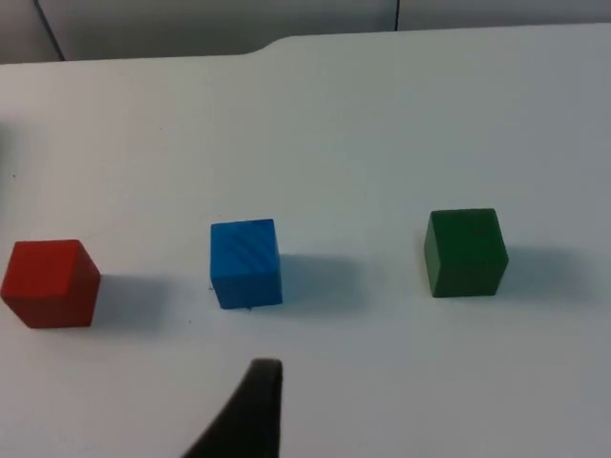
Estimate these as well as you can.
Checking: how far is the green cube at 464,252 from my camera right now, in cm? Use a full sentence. The camera depth at the green cube at 464,252 is 42.3 centimetres.
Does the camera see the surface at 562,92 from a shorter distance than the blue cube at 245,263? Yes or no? no
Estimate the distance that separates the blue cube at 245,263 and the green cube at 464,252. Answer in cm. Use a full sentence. Measured in 3D, the distance from the blue cube at 245,263 to the green cube at 464,252 is 15.9 centimetres.
